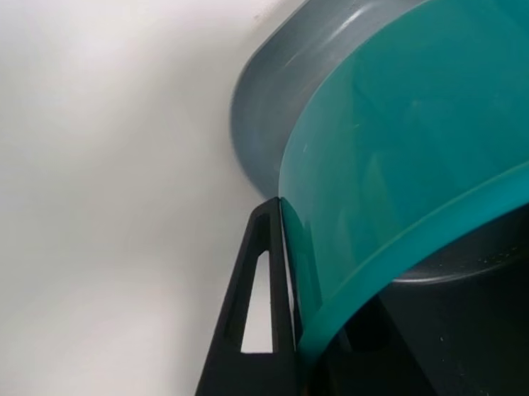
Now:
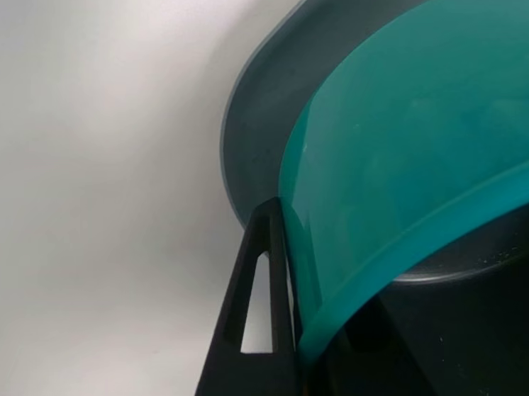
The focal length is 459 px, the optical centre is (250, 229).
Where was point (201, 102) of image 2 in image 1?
[221, 95]
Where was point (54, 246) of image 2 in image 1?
[106, 203]
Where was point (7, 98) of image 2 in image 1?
[82, 91]
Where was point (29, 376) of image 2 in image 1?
[74, 314]
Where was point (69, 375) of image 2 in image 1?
[107, 312]
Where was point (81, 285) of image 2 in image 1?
[123, 234]
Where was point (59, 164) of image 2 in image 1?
[115, 140]
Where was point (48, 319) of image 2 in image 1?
[95, 264]
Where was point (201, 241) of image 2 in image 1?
[218, 198]
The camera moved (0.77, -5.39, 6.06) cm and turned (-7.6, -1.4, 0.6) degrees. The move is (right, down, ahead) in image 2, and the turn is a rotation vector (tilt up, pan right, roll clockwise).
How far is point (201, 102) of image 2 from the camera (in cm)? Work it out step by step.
Same point in image 1: (221, 95)
Lens distortion: small
Corrected for the turn = (221, 95) rotated by (7.6, 1.4, -0.6) degrees = (229, 26)
Parallax in y = 26 - 102 = -76 px
Pixels from centre = 26 - 229 = -203 px
Depth = (focal length × move down - pixels from centre × move ahead) / parallax = (459 × (-5.39) - (-203) × 6.06) / (-76) = (-2474.01 - (-1230.18)) / (-76) = -1243.83 / (-76) = 16.4 cm
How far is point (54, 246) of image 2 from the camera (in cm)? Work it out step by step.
Same point in image 1: (106, 203)
Lens distortion: small
Corrected for the turn = (106, 203) rotated by (7.6, 1.4, -0.6) degrees = (115, 143)
Parallax in y = 143 - 246 = -103 px
Pixels from centre = 143 - 229 = -86 px
Depth = (focal length × move down - pixels from centre × move ahead) / parallax = (459 × (-5.39) - (-86) × 6.06) / (-103) = (-2474.01 - (-521.16)) / (-103) = -1952.85 / (-103) = 19.0 cm
